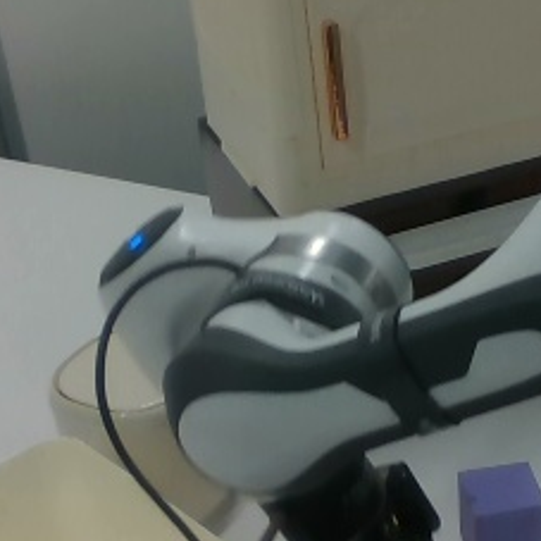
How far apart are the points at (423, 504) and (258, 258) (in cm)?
27.4
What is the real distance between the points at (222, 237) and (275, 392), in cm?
13.4
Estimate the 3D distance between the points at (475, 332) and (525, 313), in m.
0.026
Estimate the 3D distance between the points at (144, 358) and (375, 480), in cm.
17.3
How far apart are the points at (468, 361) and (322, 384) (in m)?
0.075
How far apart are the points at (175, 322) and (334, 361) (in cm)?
15.9
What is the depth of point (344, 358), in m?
0.695
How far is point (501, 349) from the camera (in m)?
0.668
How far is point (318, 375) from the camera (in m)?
0.703
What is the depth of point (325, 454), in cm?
72.9
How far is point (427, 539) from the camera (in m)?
0.994
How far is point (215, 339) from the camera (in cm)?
73.7
